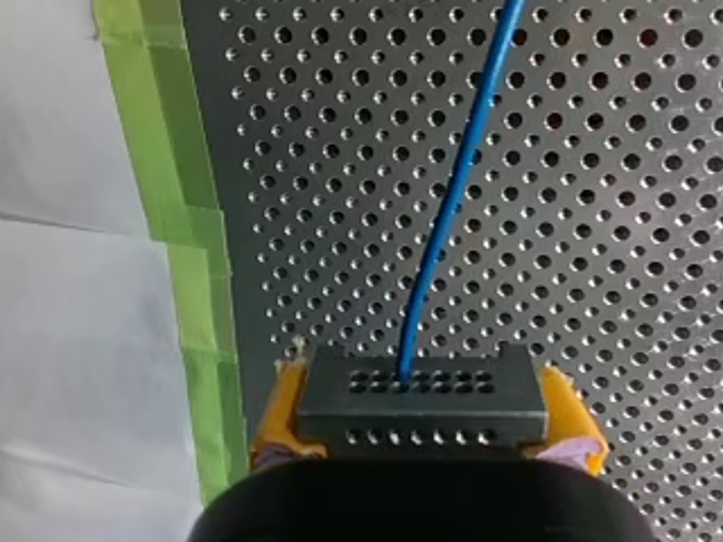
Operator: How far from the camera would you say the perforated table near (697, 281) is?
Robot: 362 millimeters
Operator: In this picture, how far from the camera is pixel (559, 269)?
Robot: 380 millimeters
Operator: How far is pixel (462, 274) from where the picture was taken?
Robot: 397 millimeters
